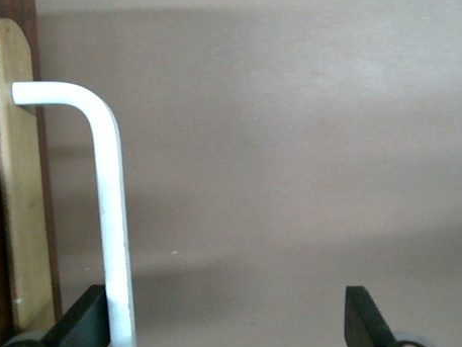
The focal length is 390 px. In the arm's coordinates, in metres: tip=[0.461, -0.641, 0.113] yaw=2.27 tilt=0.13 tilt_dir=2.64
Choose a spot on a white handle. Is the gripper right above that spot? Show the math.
White handle: pixel (116, 218)
Going straight down, the gripper lands at: (220, 241)
Offset right in the picture ≈ -0.039 m
Offset up in the picture ≈ 0.045 m
Picture right, in the arm's axes = (cos(yaw), sin(yaw)) = (cos(2.27), sin(2.27)) = (-0.644, 0.765)
Picture up, in the arm's axes = (-sin(yaw), cos(yaw)) = (-0.765, -0.644)
Move = offset right × picture right + offset up × picture up = -0.039 × (-0.644, 0.765) + 0.045 × (-0.765, -0.644) = (-0.009, -0.059) m
Target = tip + move = (0.461, -0.641) + (-0.009, -0.059) = (0.452, -0.700) m
Distance to move = √((-0.009)² + (-0.059)²) = 0.060 m
Lined up (within 0.02 m)? 0.060 ≥ 0.02, so no
